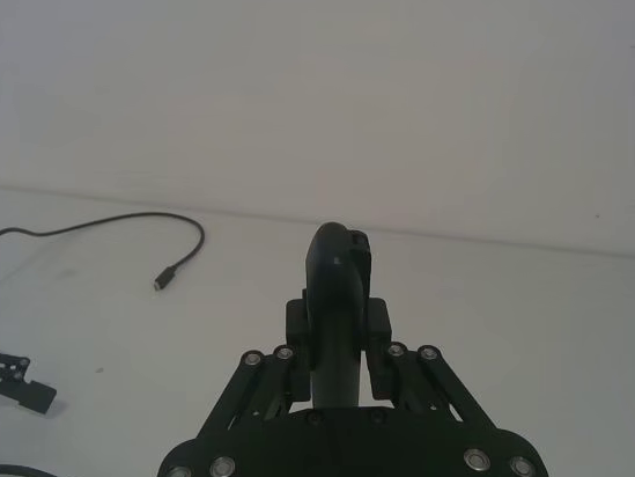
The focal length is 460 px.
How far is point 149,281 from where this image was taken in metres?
0.498

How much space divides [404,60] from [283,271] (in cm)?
27.7

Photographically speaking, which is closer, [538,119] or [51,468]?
[51,468]

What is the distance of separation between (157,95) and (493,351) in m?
0.491

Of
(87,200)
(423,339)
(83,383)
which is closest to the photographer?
(83,383)

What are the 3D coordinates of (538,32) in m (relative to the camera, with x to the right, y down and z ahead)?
(0.236, -0.220, 0.475)

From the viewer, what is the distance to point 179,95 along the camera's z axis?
570 mm

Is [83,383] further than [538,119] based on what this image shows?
No

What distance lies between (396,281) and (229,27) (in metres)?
0.351

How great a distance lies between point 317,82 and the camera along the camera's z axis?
537 millimetres

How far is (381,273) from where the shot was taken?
525mm

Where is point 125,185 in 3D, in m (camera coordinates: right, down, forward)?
(-0.276, -0.076, 0.650)

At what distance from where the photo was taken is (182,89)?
0.566 meters

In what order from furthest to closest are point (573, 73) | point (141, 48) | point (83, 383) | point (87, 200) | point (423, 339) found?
1. point (87, 200)
2. point (141, 48)
3. point (573, 73)
4. point (423, 339)
5. point (83, 383)

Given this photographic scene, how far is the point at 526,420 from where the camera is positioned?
0.368 metres

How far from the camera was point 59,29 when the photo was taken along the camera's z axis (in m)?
0.550

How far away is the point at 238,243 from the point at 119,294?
0.152 m

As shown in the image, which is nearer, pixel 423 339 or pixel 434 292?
pixel 423 339

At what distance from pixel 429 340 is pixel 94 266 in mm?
377

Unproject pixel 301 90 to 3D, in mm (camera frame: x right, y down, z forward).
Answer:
(-20, -179, 545)

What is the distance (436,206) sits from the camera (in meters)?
0.590

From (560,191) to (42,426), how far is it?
585mm

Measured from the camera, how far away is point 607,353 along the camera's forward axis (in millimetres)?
433
